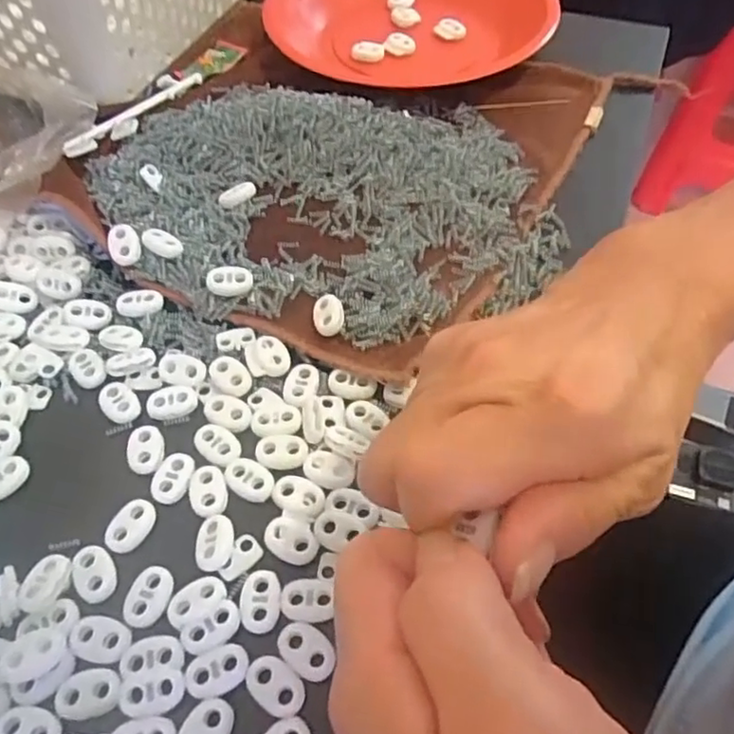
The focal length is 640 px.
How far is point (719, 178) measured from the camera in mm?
1378

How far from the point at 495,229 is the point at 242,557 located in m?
0.210

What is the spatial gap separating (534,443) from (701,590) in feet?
1.030

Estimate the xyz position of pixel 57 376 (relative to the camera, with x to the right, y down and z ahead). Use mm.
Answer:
(-149, 5, 308)

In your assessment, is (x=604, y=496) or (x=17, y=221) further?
(x=17, y=221)

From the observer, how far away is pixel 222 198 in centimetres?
36.8

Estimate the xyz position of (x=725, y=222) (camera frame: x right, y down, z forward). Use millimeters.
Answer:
(126, -51, 224)

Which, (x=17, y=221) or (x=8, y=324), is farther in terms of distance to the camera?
(x=17, y=221)

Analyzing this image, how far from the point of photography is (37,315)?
0.335 meters

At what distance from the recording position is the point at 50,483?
282 millimetres

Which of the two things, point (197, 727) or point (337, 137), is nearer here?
point (197, 727)

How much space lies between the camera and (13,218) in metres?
0.364

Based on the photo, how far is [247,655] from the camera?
23.1cm

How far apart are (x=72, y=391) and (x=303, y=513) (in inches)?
5.19

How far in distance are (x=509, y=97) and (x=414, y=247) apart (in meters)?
0.149

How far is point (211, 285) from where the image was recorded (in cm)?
31.8

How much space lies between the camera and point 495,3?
478 mm

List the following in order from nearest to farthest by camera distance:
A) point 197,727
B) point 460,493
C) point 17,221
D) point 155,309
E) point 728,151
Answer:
1. point 460,493
2. point 197,727
3. point 155,309
4. point 17,221
5. point 728,151

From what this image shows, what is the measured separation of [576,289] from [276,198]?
0.211 meters

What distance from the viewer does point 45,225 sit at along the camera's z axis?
36.2 cm

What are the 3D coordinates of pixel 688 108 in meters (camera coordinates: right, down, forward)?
(0.635, -0.511, 1.269)

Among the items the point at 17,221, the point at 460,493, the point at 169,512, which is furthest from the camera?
the point at 17,221

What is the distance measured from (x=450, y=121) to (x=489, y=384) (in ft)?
0.915
